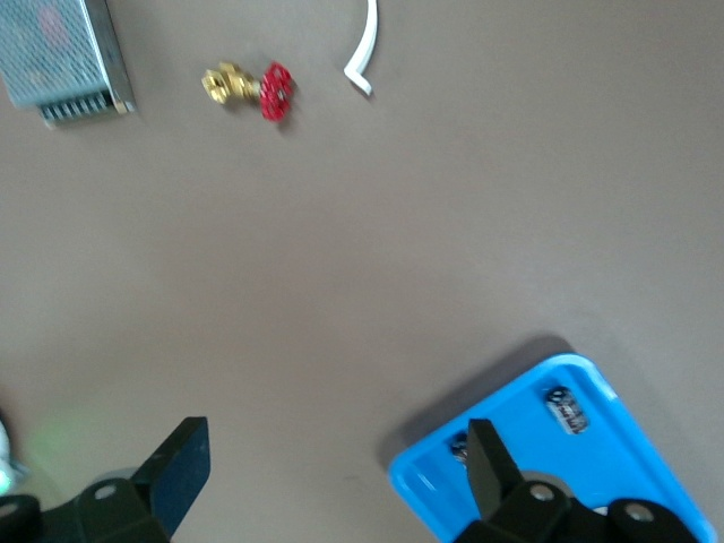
- Quick one: depth of the spot at (243,390) (centimetres)?
- 51.8 cm
- Is the spot at (295,460) farther from the camera than the spot at (431,213), or is it the other way around?
- the spot at (295,460)
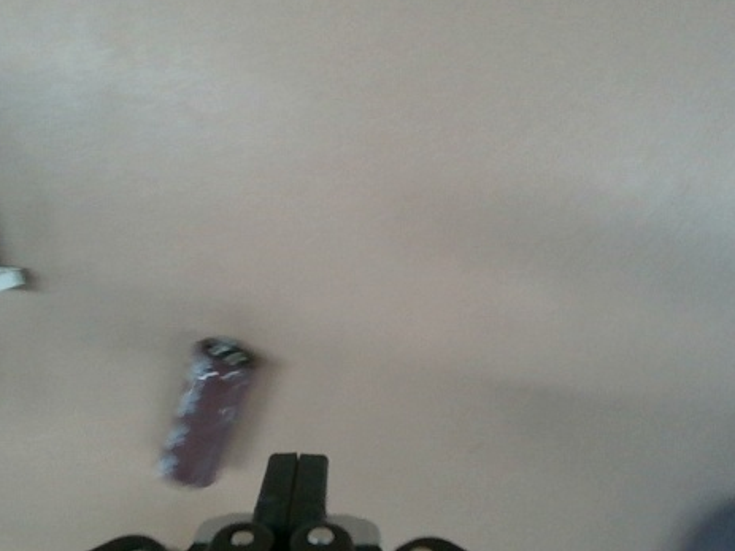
- Quick one: depth of the spot at (561,491) (centimetres)?
- 29.0 cm
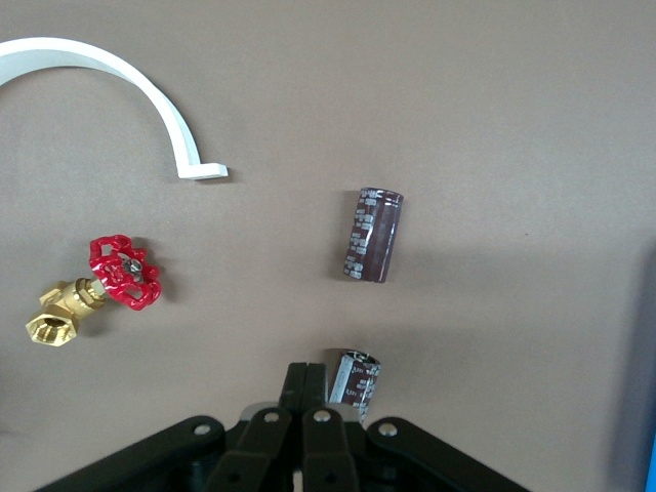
- Quick one: depth of the spot at (242,311) (centimetres)?
- 28.4 cm
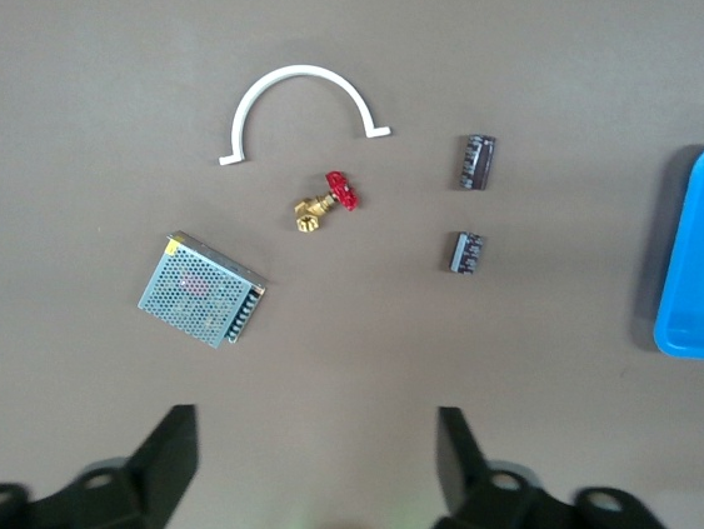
- Quick one: depth of the spot at (54,405) (centimetres)?
- 66.4 cm
